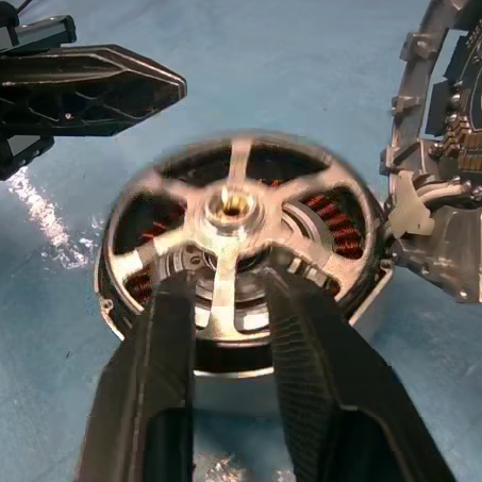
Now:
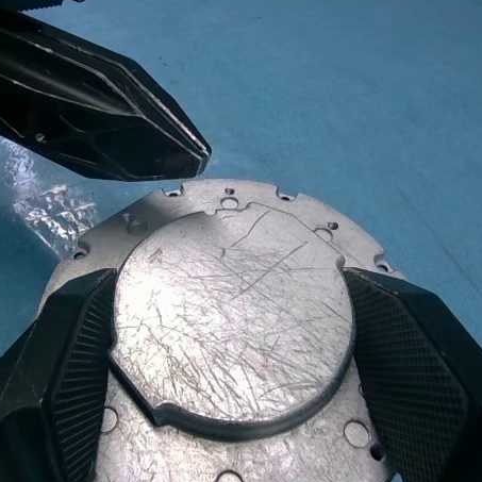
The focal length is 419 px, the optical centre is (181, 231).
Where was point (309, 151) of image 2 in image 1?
[289, 128]
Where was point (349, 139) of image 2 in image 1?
[320, 109]
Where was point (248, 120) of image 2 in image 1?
[235, 123]
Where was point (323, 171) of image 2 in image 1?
[304, 137]
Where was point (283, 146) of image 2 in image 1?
[267, 131]
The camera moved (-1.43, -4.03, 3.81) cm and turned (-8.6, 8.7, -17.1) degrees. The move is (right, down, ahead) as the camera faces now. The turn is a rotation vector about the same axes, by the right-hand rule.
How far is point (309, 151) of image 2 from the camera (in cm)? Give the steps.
In image 1: (289, 128)
Lens distortion: small
With the camera's turn undone = (289, 128) rotated by (8.6, -8.7, 17.1) degrees = (262, 92)
Parallax in y = 92 - 151 = -59 px
Pixels from centre = 92 - 231 = -139 px
Depth = (focal length × move down - pixels from centre × move ahead) / parallax = (419 × (-4.03) - (-139) × 3.81) / (-59) = (-1688.57 - (-529.59)) / (-59) = -1158.98 / (-59) = 19.6 cm
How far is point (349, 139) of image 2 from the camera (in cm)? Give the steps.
In image 1: (320, 109)
Lens distortion: small
With the camera's turn undone = (320, 109) rotated by (8.6, -8.7, 17.1) degrees = (297, 84)
Parallax in y = 84 - 139 = -55 px
Pixels from centre = 84 - 231 = -147 px
Depth = (focal length × move down - pixels from centre × move ahead) / parallax = (419 × (-4.03) - (-147) × 3.81) / (-55) = (-1688.57 - (-560.07)) / (-55) = -1128.5 / (-55) = 20.5 cm
